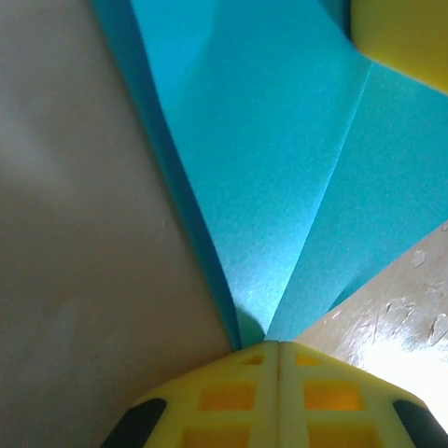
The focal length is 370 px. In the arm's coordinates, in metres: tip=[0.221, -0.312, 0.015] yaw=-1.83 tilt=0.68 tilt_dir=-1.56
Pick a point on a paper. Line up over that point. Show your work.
Paper: at (291, 168)
Spot straight below the gripper: (274, 357)
Error right in the picture ≈ 0.003 m
Error up in the picture ≈ 0.048 m
Picture right, in the arm's axes = (cos(yaw), sin(yaw)) = (cos(-1.83), sin(-1.83)) = (-0.256, -0.967)
Picture up, in the arm's axes = (-sin(yaw), cos(yaw)) = (0.967, -0.256)
Move = error right × picture right + error up × picture up = 0.003 × (-0.256, -0.967) + 0.048 × (0.967, -0.256) = (0.046, -0.015) m
Goal = tip + move = (0.221, -0.312) + (0.046, -0.015) = (0.267, -0.327) m
Distance to move = √(0.046² + (-0.015)²) = 0.048 m
Lined up to begin with (within 0.02 m)? 0.048 ≥ 0.02, so no
